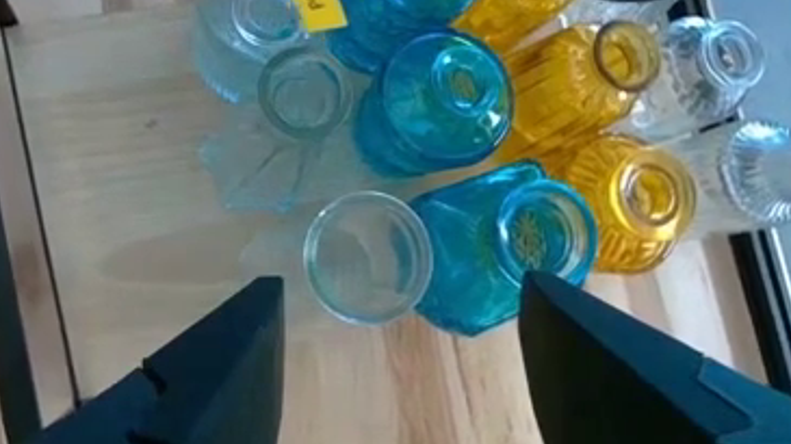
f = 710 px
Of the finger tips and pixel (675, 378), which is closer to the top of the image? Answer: The finger tips are nearer the top of the image than pixel (675, 378).
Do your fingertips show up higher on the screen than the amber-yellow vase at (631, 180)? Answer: No.
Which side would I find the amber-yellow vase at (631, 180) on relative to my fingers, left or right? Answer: Easy: right.
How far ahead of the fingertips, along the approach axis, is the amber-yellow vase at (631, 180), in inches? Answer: Close to 8.5 in.
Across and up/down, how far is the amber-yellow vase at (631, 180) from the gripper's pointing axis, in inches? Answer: You'd move 5.0 in right and 2.3 in down.
